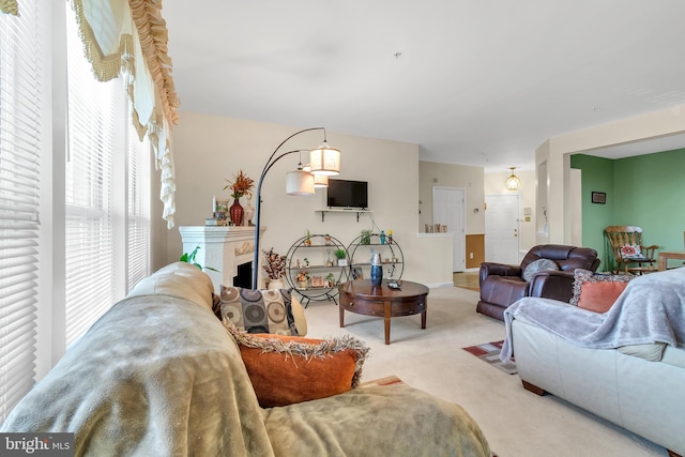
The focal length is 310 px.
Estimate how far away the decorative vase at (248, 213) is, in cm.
390.4
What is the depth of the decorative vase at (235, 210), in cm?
360.4
